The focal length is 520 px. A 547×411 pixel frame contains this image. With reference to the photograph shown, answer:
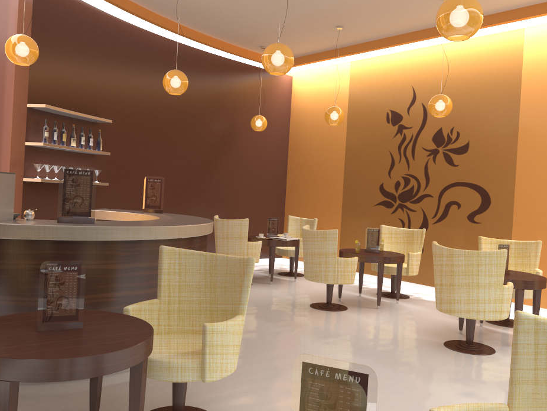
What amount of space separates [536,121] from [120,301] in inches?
234

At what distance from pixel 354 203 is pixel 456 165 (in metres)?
2.03

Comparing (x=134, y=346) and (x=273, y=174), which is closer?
(x=134, y=346)

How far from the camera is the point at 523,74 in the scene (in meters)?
7.19

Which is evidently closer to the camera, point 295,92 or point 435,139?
point 435,139

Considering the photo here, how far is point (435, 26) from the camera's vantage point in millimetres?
7707

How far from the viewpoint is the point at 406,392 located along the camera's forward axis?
12.7ft

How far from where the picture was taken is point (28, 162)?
6193mm

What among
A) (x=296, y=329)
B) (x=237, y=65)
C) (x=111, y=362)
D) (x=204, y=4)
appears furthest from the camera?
(x=237, y=65)

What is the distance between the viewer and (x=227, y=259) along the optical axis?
338 cm

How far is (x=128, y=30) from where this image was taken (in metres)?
7.72

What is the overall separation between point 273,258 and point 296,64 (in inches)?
157

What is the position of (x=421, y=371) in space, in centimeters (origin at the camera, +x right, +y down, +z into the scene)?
(123, 137, 436)

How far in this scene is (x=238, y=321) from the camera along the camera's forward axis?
9.83 ft

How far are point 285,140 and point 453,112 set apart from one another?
363cm

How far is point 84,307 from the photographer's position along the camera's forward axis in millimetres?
3684

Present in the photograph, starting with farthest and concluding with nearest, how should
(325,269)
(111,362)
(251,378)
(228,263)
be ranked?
1. (325,269)
2. (251,378)
3. (228,263)
4. (111,362)

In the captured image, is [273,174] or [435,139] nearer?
[435,139]

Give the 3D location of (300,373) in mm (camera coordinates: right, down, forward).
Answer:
(67, 411, 1289)

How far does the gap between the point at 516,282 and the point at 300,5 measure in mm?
4498

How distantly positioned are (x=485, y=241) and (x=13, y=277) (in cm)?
544

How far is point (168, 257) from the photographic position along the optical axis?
3.43m

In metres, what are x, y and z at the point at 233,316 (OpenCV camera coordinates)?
(-0.25, 0.69, 3.25)
